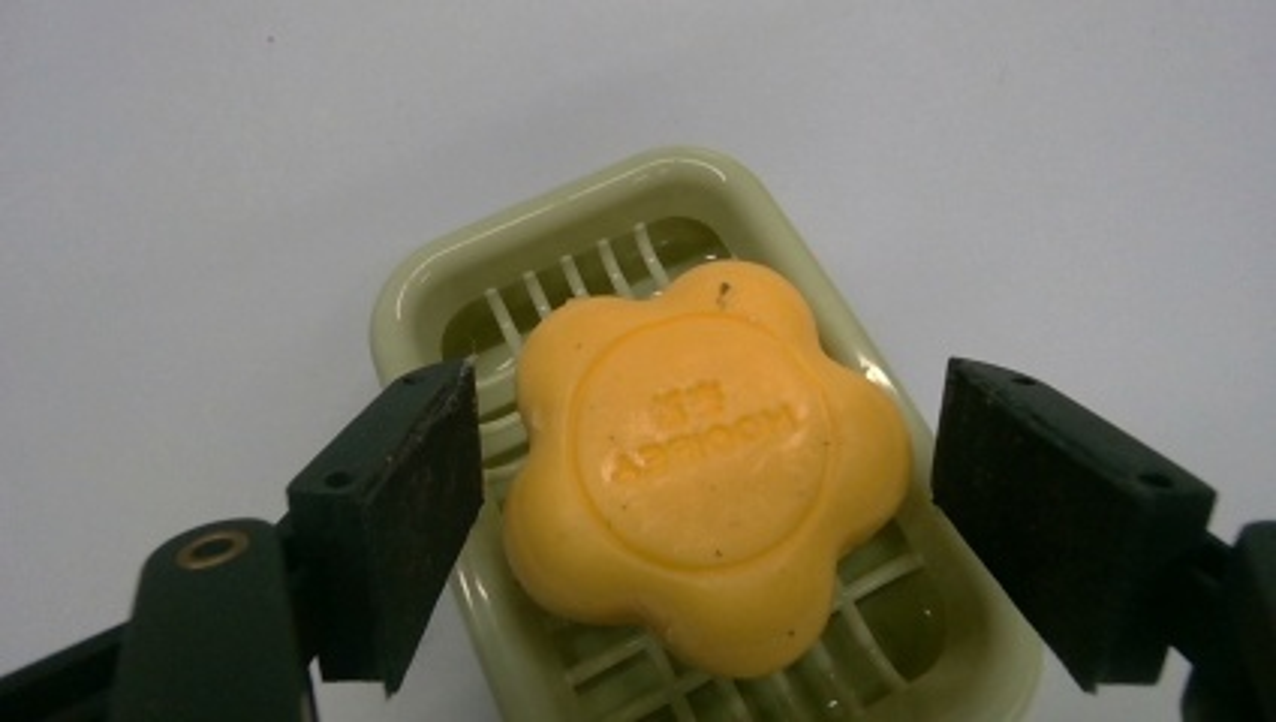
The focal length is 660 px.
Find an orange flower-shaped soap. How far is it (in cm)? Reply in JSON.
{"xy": [714, 470], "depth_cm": 9.2}
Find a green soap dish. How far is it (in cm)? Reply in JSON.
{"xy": [922, 654], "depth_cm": 11.4}
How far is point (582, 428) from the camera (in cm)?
9.4
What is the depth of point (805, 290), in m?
0.13
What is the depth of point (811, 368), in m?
0.10
